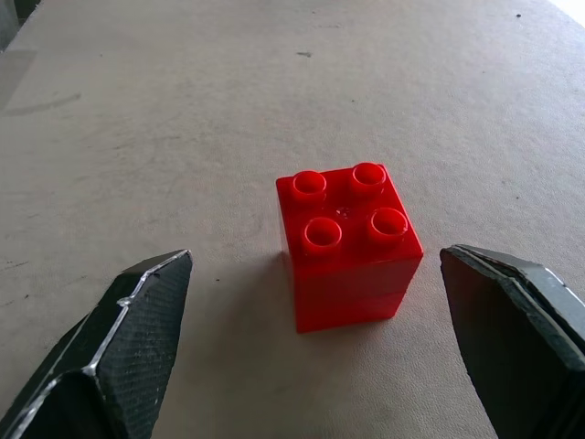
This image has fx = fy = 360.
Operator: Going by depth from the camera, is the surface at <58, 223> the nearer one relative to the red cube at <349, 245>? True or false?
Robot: false
